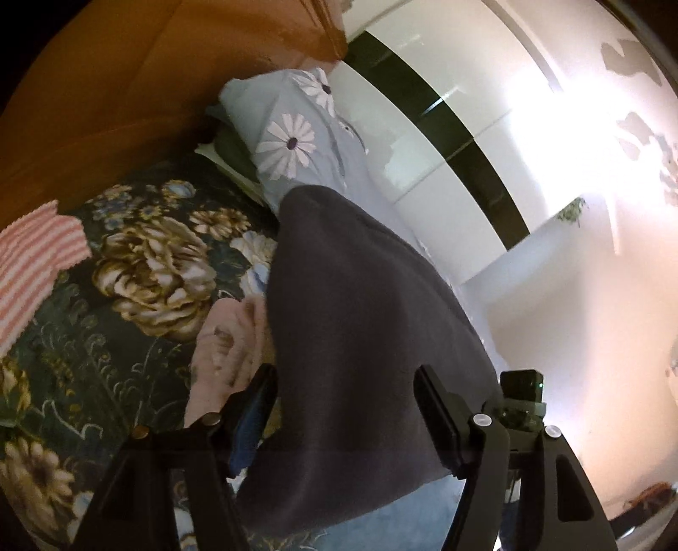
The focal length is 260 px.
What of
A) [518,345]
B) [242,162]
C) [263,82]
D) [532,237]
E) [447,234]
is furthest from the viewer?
[532,237]

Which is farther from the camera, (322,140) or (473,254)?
(473,254)

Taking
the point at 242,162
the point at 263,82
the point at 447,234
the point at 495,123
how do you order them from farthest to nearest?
the point at 447,234 → the point at 495,123 → the point at 242,162 → the point at 263,82

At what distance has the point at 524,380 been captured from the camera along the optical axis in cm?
34.4

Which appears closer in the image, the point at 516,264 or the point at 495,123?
the point at 495,123

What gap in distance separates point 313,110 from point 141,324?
1.739 ft

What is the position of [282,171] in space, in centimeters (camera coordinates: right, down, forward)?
(-10.9, -22.8, 43.2)

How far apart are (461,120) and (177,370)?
6.381ft

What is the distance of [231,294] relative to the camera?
0.403 metres

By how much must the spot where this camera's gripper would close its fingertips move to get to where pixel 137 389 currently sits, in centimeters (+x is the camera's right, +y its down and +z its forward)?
(-24.0, 7.6, 9.1)

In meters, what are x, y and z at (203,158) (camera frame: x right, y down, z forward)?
(-0.336, -0.333, 0.504)

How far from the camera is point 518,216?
1.742 metres

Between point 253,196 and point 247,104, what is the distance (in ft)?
0.807

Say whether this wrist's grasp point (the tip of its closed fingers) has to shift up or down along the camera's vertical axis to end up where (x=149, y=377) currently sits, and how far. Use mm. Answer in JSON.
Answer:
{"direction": "down", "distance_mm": 66}

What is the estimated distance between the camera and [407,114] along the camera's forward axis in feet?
4.447

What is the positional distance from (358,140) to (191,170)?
3.297 feet

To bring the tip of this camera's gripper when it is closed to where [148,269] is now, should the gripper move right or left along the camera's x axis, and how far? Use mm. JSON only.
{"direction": "left", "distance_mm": 293}

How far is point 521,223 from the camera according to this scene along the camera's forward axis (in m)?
1.780

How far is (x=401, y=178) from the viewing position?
5.412 feet

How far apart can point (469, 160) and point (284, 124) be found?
5.380ft

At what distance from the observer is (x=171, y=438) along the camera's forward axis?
0.205 feet

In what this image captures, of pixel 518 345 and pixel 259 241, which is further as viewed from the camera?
pixel 518 345

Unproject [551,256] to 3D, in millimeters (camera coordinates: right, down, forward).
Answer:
(2718, -509, 2529)

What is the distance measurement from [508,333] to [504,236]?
1356mm

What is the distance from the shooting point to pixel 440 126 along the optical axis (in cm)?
138.1

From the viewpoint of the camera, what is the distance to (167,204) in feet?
1.275

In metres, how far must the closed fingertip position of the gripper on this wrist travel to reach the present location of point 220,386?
0.143
